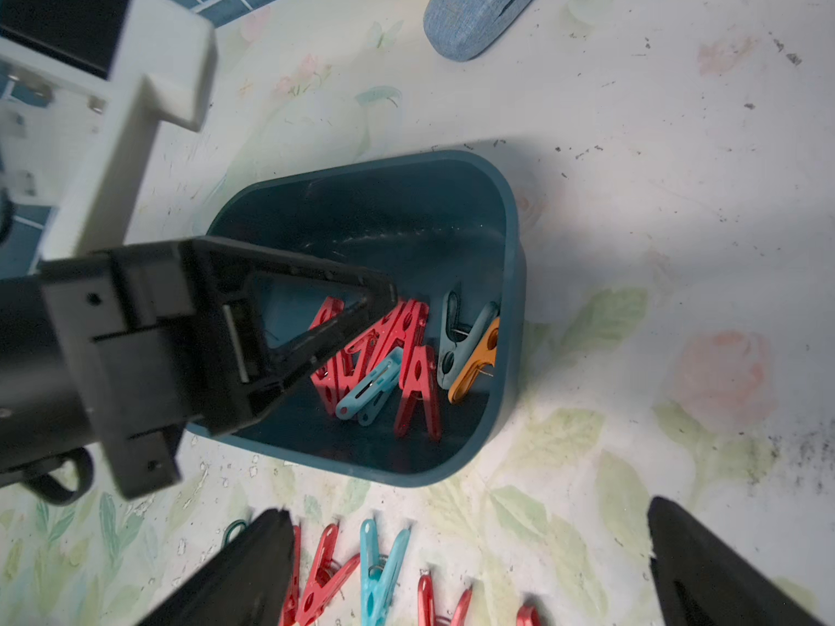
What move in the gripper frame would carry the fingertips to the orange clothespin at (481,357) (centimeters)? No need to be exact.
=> right: 1 centimeter, then down: 4 centimeters, then forward: 13 centimeters
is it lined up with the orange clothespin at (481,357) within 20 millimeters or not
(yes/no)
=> no
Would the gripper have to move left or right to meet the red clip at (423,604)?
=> left
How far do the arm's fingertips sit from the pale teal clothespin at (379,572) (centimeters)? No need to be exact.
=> 17 centimeters
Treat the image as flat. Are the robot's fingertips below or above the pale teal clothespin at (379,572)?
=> above
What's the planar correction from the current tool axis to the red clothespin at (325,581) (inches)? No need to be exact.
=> left: 4 inches, then down: 7 inches
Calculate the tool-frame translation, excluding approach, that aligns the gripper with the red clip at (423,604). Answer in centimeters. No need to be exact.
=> left: 2 centimeters, then down: 15 centimeters
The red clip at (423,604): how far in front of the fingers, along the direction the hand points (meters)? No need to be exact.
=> 0.06 meters
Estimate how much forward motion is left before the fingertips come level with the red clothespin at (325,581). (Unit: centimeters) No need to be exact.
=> 8 centimeters
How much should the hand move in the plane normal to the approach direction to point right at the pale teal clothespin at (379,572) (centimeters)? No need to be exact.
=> left: 5 centimeters, then down: 15 centimeters
